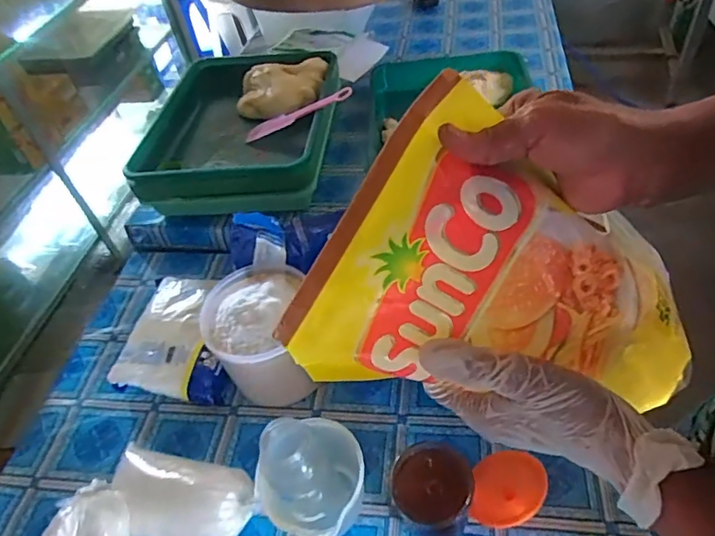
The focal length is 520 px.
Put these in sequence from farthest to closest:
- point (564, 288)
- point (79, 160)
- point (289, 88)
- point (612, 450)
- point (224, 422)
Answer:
point (79, 160), point (289, 88), point (224, 422), point (564, 288), point (612, 450)

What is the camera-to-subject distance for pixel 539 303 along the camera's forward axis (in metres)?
0.332

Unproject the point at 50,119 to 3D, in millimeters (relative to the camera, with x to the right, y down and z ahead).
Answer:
(-694, -337, 1188)

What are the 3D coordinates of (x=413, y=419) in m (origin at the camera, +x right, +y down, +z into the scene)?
(0.062, 0.164, 0.560)

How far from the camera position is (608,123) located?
0.270 m

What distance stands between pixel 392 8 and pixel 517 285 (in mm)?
1039

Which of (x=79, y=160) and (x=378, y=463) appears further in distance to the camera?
(x=79, y=160)

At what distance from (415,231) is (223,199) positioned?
0.483 meters

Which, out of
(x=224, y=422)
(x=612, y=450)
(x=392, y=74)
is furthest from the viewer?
(x=392, y=74)

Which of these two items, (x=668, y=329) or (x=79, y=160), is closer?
(x=668, y=329)

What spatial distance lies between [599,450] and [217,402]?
0.433 m

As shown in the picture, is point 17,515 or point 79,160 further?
point 79,160

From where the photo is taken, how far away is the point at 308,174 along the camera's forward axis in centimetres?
71.4

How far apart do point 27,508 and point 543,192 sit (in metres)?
0.598

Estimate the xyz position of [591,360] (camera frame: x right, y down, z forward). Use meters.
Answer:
(0.159, 0.063, 0.347)

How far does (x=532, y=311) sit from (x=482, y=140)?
117 mm

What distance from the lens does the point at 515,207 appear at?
1.015 ft

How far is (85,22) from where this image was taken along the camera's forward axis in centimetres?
155.1

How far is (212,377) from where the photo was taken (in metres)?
0.596

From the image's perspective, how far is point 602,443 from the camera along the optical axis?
29.8cm

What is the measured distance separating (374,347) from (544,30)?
3.124 ft

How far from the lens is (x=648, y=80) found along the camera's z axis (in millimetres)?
2043

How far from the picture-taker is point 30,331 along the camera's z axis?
1262 millimetres
